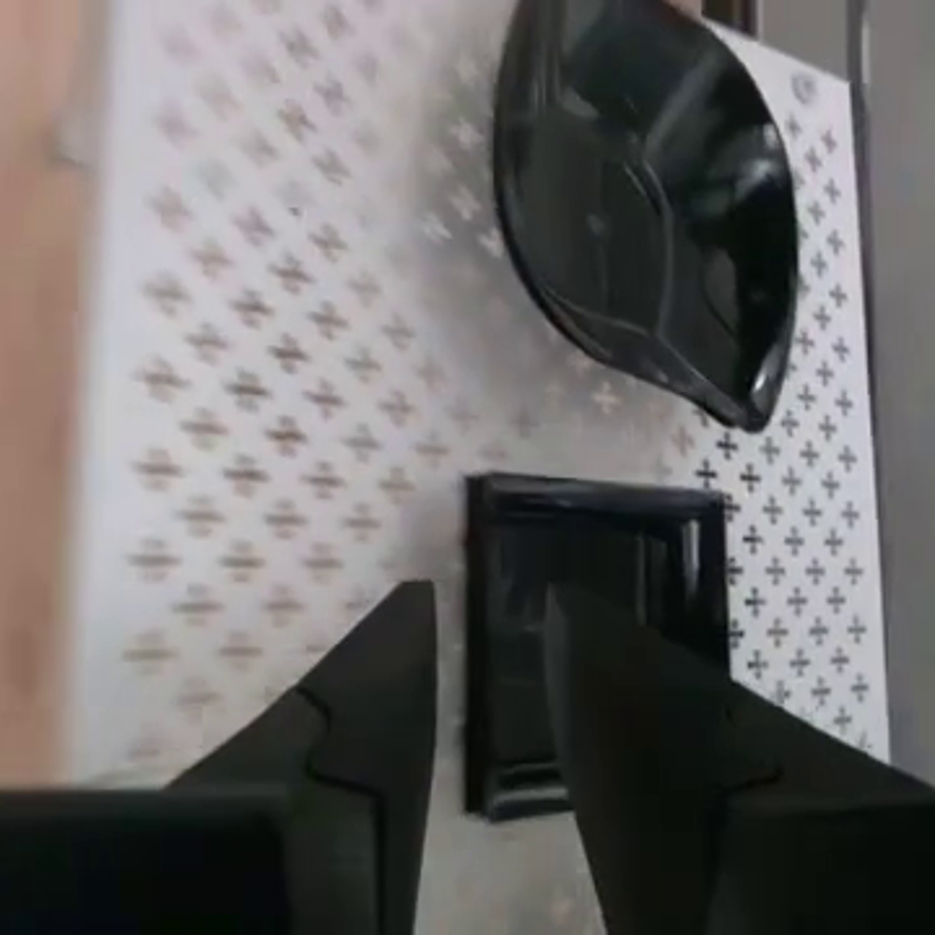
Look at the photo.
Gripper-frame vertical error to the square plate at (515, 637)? It's 4cm down in the gripper's frame.
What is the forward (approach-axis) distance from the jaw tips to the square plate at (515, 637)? Still 5cm.
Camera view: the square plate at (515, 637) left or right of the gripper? From what I can see, right.
